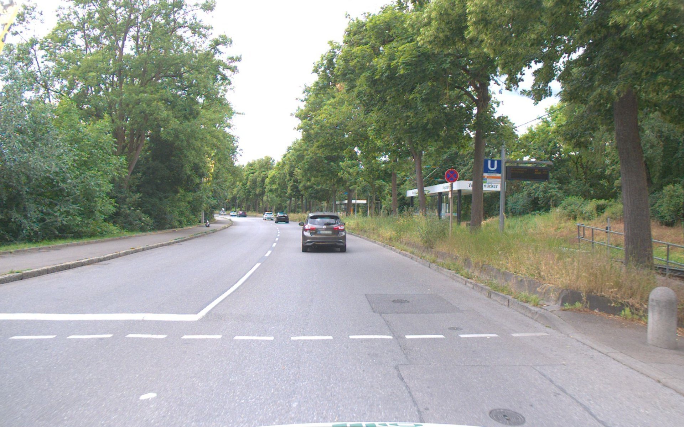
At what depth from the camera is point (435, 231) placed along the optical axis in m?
19.3

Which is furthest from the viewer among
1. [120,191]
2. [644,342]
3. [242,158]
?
[242,158]

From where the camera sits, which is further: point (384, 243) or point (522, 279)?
point (384, 243)

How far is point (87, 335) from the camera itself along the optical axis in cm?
748

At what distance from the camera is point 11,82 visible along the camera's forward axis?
70.6ft

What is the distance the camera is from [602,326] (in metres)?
7.68

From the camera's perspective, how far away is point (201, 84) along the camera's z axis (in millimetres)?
37668

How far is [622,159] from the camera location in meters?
10.9

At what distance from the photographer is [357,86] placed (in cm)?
2079

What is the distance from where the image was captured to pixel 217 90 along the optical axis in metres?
38.7

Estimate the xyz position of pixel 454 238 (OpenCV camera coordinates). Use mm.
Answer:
(3142, 815, 16903)

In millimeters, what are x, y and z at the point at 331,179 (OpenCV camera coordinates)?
(-1659, -3010, 59331)

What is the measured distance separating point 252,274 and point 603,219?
32.4m

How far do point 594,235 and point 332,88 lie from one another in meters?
9.65

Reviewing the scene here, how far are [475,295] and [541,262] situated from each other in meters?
1.52

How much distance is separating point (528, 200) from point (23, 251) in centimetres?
4736

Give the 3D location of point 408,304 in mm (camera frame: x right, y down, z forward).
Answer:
(1070, 1585, 10095)

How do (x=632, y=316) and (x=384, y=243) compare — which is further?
(x=384, y=243)

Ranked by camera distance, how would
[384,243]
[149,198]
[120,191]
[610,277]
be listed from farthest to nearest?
[149,198] → [120,191] → [384,243] → [610,277]

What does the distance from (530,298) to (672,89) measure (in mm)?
3594

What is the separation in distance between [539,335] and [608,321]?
4.37ft

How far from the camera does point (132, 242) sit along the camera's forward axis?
26645 mm

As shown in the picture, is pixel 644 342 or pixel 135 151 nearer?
pixel 644 342
